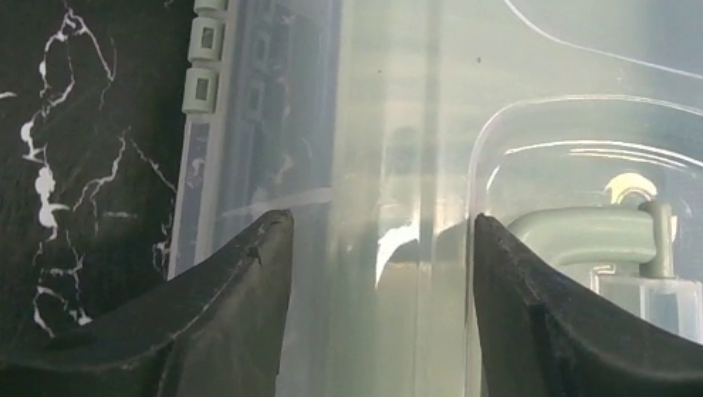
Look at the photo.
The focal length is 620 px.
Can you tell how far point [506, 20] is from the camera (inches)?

7.2in

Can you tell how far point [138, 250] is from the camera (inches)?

12.6in

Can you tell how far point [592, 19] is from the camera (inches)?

7.7in

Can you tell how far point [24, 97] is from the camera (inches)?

12.0in

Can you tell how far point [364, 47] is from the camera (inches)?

6.3in

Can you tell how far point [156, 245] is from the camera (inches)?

12.7in

